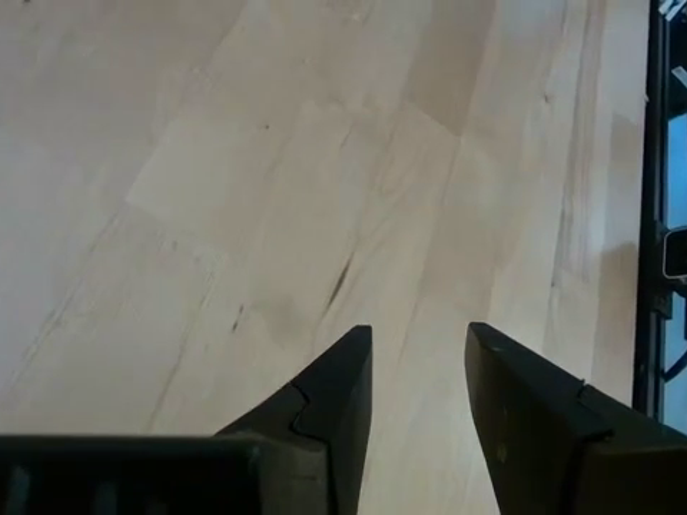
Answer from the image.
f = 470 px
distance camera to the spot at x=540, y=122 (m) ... 0.338
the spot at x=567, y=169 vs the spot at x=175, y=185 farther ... spot at x=567, y=169
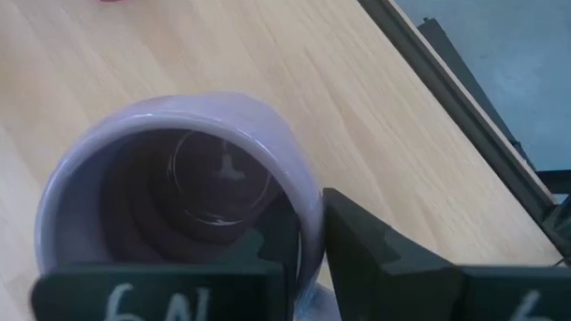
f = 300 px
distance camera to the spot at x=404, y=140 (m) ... 0.191
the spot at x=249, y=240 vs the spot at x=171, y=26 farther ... spot at x=171, y=26
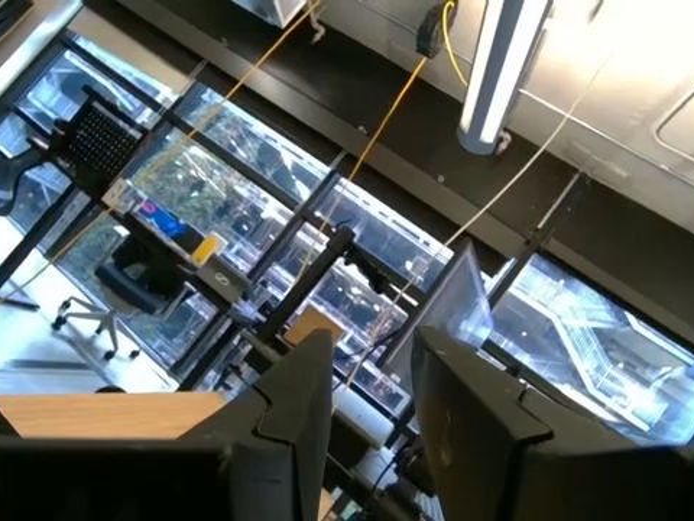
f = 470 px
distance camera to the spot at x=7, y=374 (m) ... 1.702
